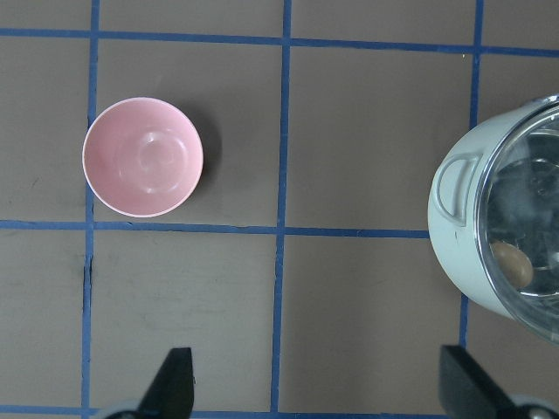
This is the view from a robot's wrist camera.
<question>teleop here, will the pink bowl fit between the pads at 20 centimetres open? Reply YES or NO.</question>
<answer>YES</answer>
<question>How far does the light brown egg lie from the point of view of this shot, in cm?</question>
<answer>44.8 centimetres</answer>
